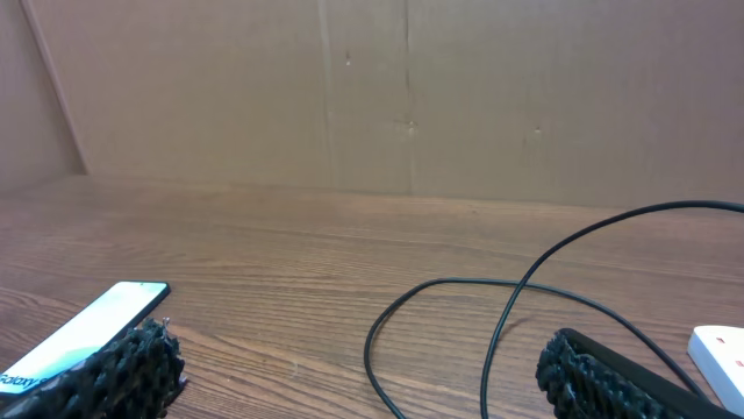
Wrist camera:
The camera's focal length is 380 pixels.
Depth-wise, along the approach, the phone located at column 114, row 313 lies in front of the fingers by 245 millimetres.
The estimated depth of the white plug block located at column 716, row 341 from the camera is 286 millimetres.
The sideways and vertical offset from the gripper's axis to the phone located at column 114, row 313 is 275 millimetres to the left and 199 millimetres down.
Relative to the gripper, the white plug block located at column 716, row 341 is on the right.
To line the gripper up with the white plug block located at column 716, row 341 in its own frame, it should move 265 millimetres to the right and 141 millimetres down.
